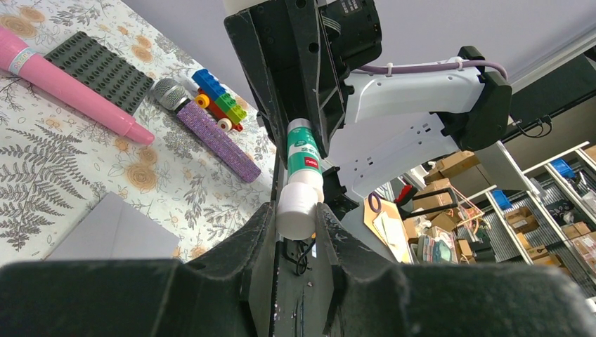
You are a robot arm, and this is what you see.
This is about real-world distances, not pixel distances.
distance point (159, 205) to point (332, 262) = 404 mm
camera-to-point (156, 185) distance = 440 mm
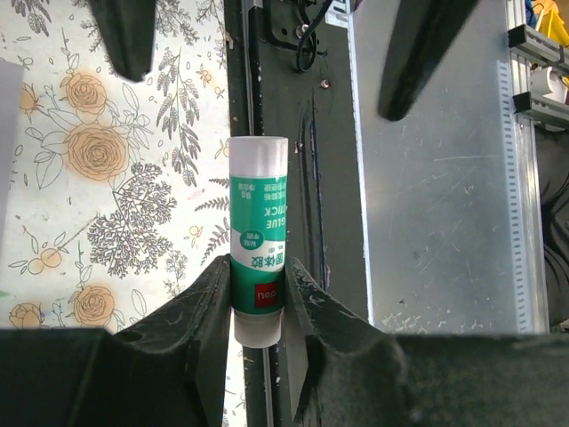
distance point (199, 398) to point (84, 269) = 213 mm
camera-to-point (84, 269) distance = 250 mm
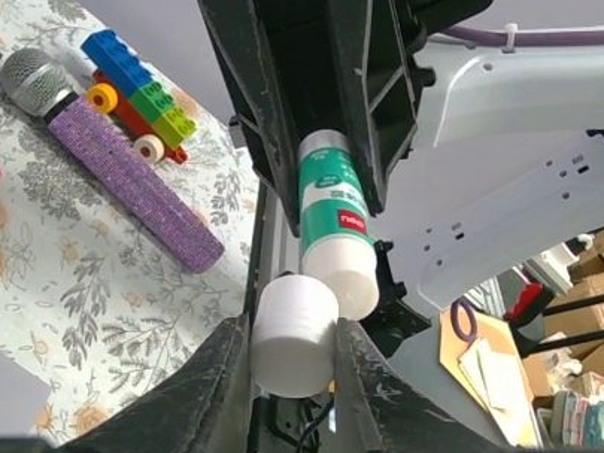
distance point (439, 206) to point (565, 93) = 526 mm
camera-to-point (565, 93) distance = 390 mm
